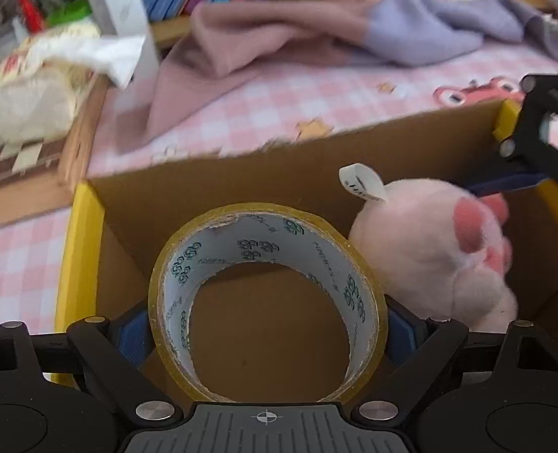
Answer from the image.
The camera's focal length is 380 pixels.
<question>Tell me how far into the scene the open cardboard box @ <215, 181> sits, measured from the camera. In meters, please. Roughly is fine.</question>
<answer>Roughly 0.18 m.</answer>
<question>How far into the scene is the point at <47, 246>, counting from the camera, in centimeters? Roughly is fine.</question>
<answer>The camera is 30 cm from the point at <47, 246>.</answer>
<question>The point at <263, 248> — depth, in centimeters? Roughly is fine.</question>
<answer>Looks like 16 cm.</answer>
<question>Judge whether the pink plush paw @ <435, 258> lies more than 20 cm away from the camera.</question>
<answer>no</answer>
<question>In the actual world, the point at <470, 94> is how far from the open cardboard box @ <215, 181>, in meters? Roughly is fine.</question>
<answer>Around 0.34 m.</answer>
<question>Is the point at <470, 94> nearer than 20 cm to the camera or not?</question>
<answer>no</answer>
